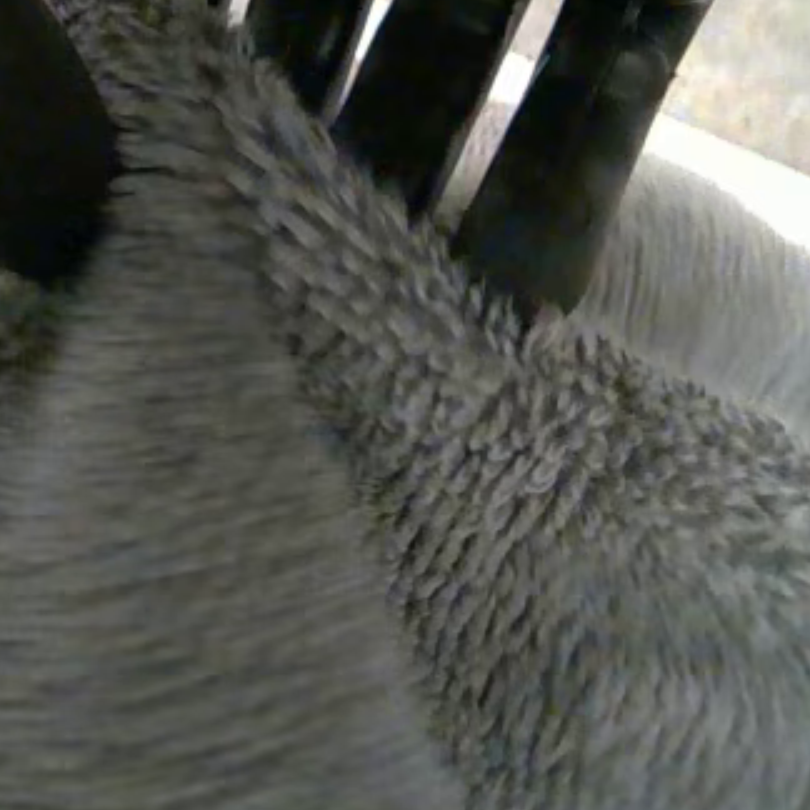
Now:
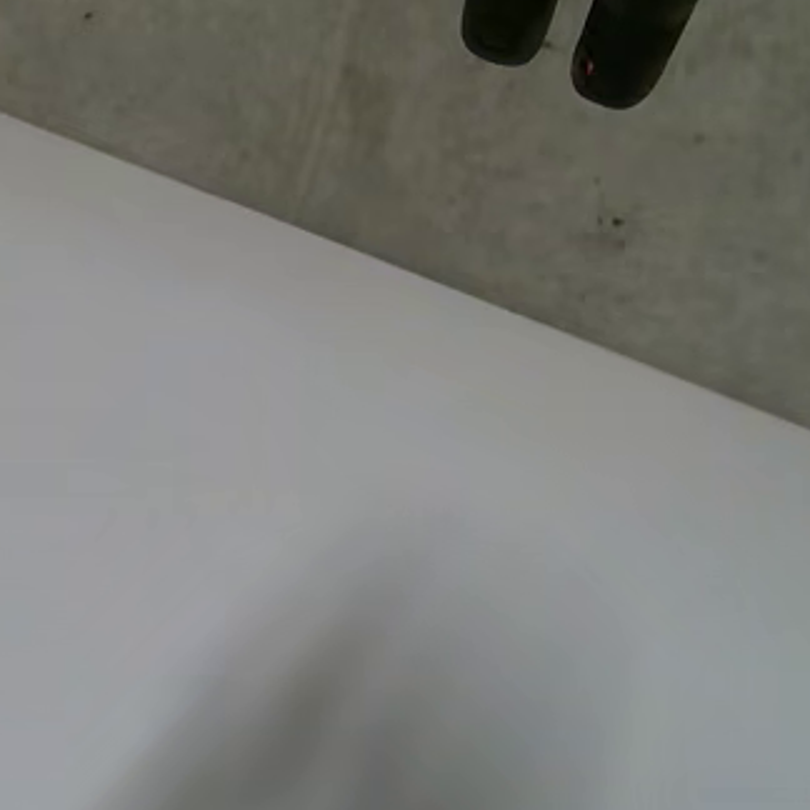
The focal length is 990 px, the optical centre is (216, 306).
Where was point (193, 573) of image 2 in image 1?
out of view
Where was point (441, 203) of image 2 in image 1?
out of view
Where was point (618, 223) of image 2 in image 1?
out of view
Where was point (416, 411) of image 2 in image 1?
out of view
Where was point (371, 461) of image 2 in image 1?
out of view
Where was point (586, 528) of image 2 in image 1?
out of view
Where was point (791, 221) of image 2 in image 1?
out of view
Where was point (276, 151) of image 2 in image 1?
out of view
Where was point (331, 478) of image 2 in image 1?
out of view
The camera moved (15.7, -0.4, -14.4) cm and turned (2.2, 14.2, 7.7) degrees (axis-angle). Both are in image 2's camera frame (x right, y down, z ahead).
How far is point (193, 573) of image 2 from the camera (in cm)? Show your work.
Match in image 1: out of view, so can't triangulate
Estimated depth ~ 37.3 cm
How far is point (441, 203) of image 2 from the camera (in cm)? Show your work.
Match in image 1: out of view, so can't triangulate
Estimated depth ~ 66.1 cm
